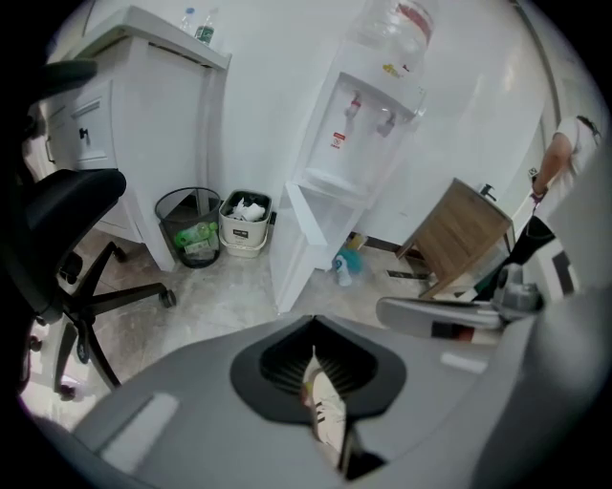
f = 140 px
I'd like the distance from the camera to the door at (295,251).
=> About 304 millimeters
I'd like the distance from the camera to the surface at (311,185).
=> About 420 millimeters
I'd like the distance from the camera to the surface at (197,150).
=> About 476 millimeters
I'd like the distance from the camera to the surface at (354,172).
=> About 415 millimeters
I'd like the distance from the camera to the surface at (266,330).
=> About 79 millimeters
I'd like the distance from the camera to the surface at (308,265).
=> About 296 millimeters
